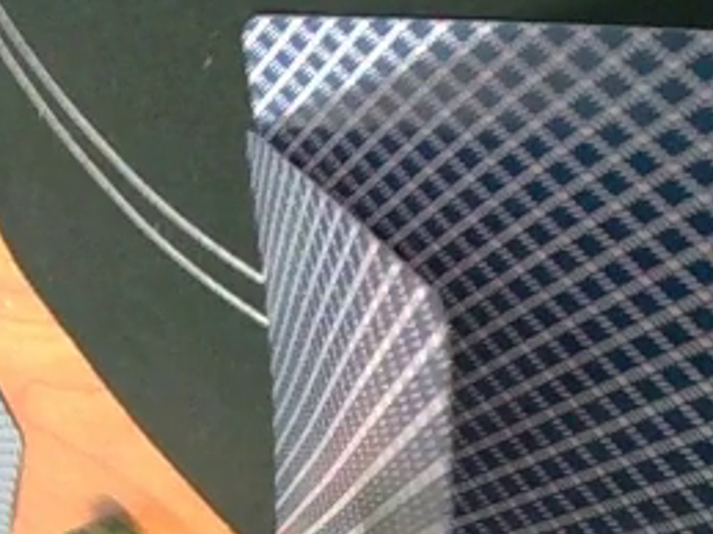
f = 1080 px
Query: Compute the depth of pixel (436, 364) in camera coordinates.
Result: Roughly 10.0 cm
Query: Compute the depth of pixel (684, 477) in camera coordinates.
Result: Roughly 9.9 cm
Query: Compute the depth of pixel (576, 169) in camera coordinates.
Result: Roughly 9.8 cm
Query: Compute the depth of pixel (328, 194) in camera coordinates.
Result: Roughly 12.6 cm
Query: Compute the depth of pixel (604, 172) in camera coordinates.
Result: Roughly 9.6 cm
Query: Compute the depth of pixel (584, 240) in camera coordinates.
Result: Roughly 9.9 cm
Query: Find the distance between pixel (17, 499) and the camera.
Result: Roughly 29.1 cm
Query: How distant is pixel (328, 194) from pixel (17, 499)?
Result: Roughly 20.0 cm
